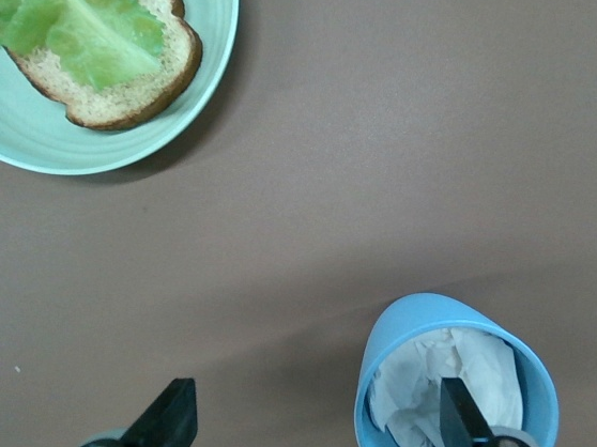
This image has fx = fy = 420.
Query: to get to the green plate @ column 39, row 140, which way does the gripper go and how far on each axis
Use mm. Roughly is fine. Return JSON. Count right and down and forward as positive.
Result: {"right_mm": -177, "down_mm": -109, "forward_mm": 95}
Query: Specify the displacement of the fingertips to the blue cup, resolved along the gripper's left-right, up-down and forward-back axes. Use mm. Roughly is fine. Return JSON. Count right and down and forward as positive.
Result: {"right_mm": 45, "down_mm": -21, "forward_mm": 31}
